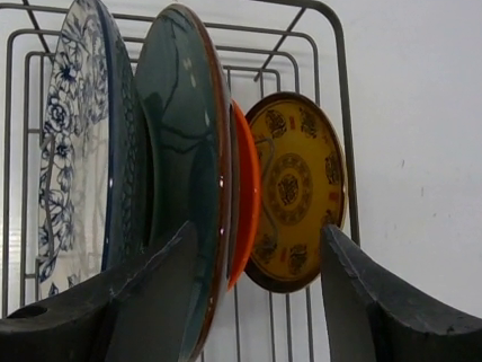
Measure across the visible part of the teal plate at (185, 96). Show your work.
Actual size ≈ 16.0 cm
Opposite edges: (174, 4), (207, 334)
Apparent size = √((207 − 174)² + (334 − 4)²) = 332 px
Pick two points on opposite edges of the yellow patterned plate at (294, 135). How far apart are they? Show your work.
Actual size ≈ 13.9 cm
Opposite edges: (295, 290), (297, 95)
Apparent size = √((297 − 295)² + (290 − 95)²) = 195 px
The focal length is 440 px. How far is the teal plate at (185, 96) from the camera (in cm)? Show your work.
Distance = focal length × actual size / apparent size = 440 × 16.0 / 332 = 21.2 cm
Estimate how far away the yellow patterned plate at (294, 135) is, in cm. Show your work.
Distance = focal length × actual size / apparent size = 440 × 13.9 / 195 = 31.4 cm
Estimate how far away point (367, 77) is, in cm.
46.4
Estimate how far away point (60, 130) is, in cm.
33.4
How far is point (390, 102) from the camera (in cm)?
47.0
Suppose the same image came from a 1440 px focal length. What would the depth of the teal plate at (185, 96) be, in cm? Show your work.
Distance = focal length × actual size / apparent size = 1440 × 16.0 / 332 = 69.4 cm
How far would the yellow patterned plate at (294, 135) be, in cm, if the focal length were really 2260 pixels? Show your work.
Distance = focal length × actual size / apparent size = 2260 × 13.9 / 195 = 161.1 cm
